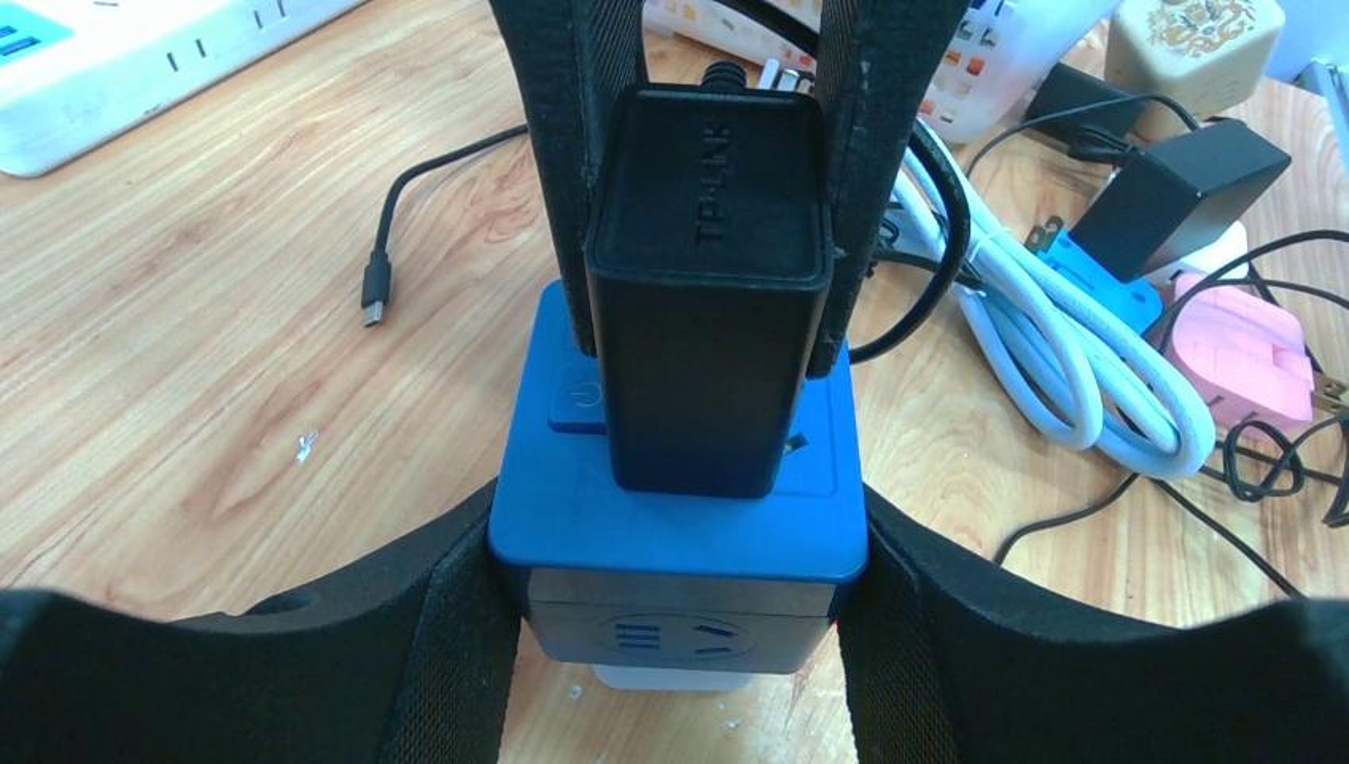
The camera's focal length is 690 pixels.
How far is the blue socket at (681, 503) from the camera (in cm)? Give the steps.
True span ≈ 5.7 cm
Opposite edges: (501, 468), (868, 541)
Span in the image = √((868 − 501)² + (541 − 468)²) = 374 px
Distance = focal length × true span ÷ span in the image = 690 × 5.7 ÷ 374 = 10.5 cm
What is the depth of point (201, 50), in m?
0.266
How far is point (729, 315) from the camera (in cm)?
7.4
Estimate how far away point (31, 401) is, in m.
0.190
